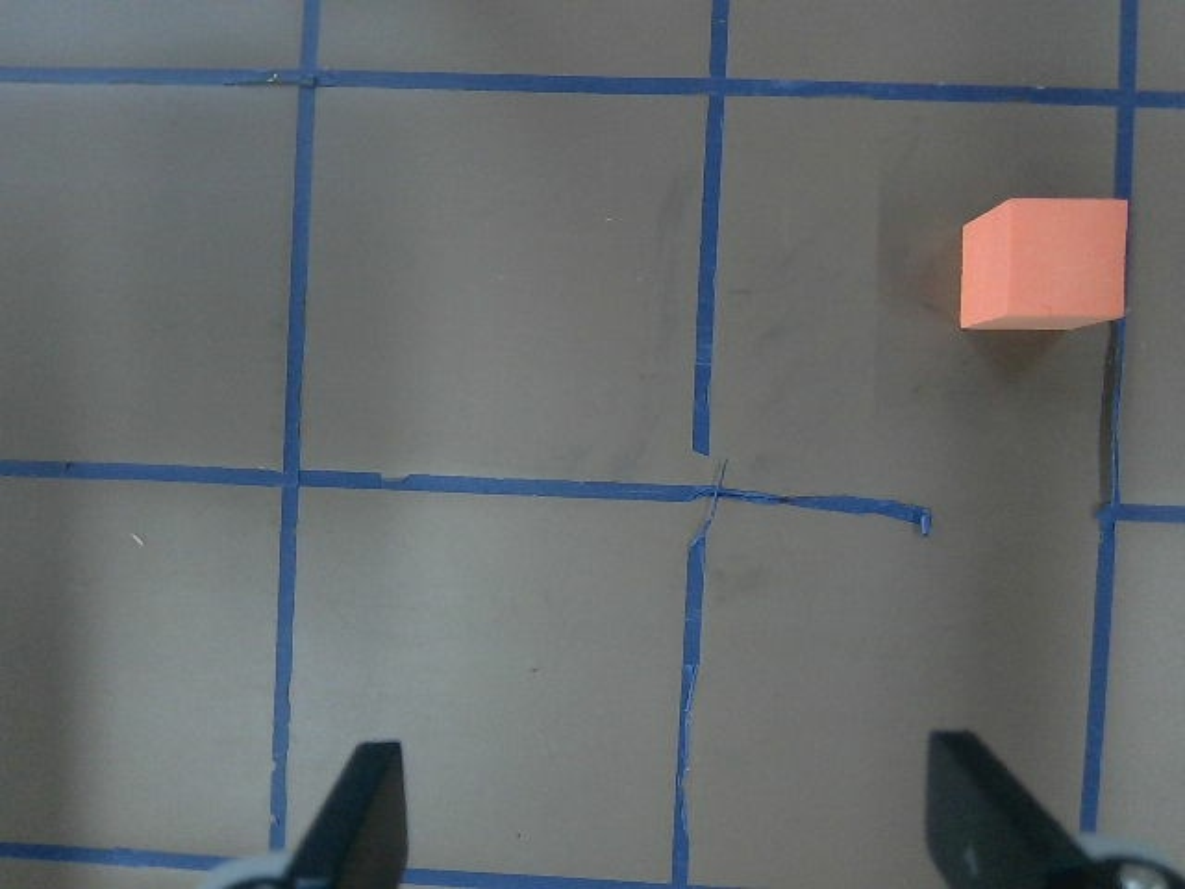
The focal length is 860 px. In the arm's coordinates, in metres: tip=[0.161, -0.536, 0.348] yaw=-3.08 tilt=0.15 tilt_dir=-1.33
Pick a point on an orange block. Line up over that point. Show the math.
Orange block: pixel (1045, 262)
Spot straight below the gripper: (640, 570)
Error right in the image: about 0.210 m
Error up in the image: about 0.160 m
Image right, in the arm's axes = (cos(yaw), sin(yaw)) = (cos(-3.08), sin(-3.08)) = (-0.998, -0.062)
Image up, in the arm's axes = (-sin(yaw), cos(yaw)) = (0.062, -0.998)
Move = error right * image right + error up * image up = 0.210 * (-0.998, -0.062) + 0.160 * (0.062, -0.998) = (-0.200, -0.173) m
New position = tip + move = (0.161, -0.536) + (-0.200, -0.173) = (-0.039, -0.709) m
Distance to move = sqrt((-0.200)^2 + (-0.173)^2) = 0.264 m
Lined up before the move (within 0.02 m)? 0.264 >= 0.02, so no
